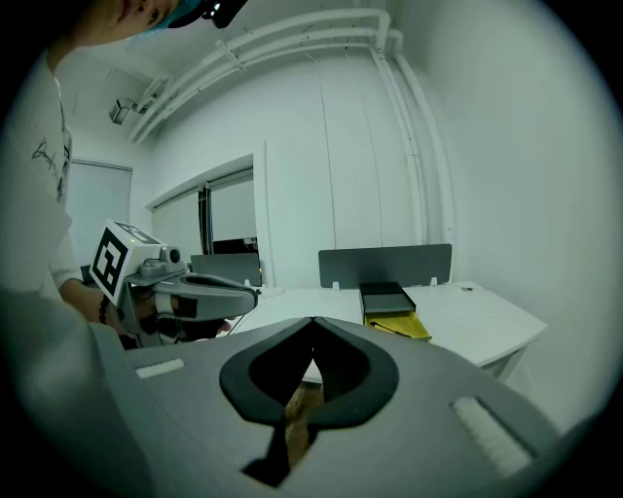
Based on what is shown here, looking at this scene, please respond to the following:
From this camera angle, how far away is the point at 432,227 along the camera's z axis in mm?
807

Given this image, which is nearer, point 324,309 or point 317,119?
point 324,309

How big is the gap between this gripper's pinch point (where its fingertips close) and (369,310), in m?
0.50

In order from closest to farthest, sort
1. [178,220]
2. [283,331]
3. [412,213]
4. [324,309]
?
[283,331], [324,309], [412,213], [178,220]

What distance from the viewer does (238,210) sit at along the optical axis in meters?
1.28

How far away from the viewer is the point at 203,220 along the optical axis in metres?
1.35

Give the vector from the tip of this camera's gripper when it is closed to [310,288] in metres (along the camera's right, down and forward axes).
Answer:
(-0.013, 0.249, 0.920)

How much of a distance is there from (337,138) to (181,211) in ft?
6.07

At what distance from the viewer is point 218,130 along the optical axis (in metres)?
1.06

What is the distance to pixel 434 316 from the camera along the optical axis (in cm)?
47.2

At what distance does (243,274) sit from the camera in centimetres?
100.9

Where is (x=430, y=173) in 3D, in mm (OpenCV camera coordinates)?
(790, -487, 773)

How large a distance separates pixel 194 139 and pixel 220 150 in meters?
0.56

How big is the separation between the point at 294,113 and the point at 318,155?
1.470 ft

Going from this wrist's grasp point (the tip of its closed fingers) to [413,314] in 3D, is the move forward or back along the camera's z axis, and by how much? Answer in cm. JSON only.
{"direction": "forward", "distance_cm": 36.6}

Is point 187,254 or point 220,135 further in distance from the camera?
point 187,254

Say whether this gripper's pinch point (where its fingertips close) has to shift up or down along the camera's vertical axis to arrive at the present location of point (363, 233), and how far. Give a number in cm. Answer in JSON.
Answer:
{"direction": "up", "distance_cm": 13.2}

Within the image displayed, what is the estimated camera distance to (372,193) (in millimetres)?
875

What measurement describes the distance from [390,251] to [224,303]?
828mm

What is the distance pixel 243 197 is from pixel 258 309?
40.21 inches

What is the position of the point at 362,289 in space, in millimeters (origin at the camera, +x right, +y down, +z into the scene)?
(240, 209, 677)

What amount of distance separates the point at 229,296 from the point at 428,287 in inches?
39.38

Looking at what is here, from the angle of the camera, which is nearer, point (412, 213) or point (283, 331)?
point (283, 331)

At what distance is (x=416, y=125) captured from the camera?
0.75m

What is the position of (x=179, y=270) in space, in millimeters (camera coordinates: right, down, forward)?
(-172, 32, 150)

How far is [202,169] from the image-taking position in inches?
44.35

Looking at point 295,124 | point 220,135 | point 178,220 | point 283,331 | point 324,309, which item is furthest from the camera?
point 178,220
